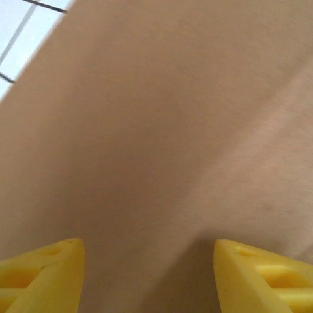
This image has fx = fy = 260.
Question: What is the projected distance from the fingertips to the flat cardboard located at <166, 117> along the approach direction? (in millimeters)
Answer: 54 millimeters.

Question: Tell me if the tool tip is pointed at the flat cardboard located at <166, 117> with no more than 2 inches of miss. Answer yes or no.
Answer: Yes.

